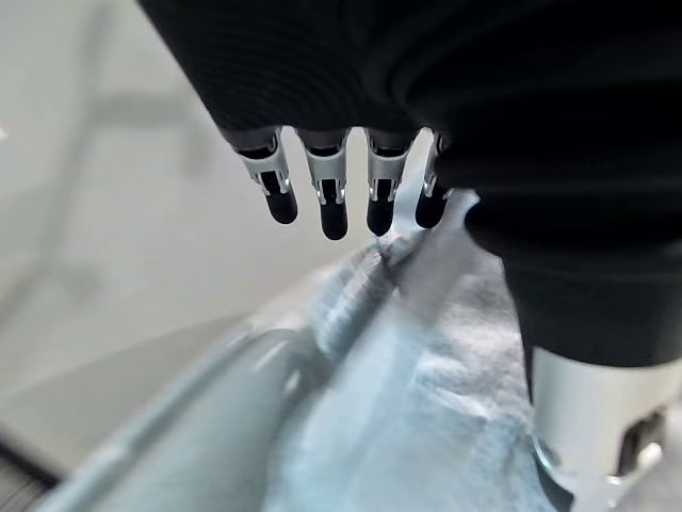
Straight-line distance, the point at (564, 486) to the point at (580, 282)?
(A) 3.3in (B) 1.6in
(A)
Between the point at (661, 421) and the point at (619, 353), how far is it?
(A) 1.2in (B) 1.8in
(A)
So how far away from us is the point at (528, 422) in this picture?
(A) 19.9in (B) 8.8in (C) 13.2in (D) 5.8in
(B)
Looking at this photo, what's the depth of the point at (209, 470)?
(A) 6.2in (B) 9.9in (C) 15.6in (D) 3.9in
(B)
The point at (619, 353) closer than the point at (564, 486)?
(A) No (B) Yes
(B)
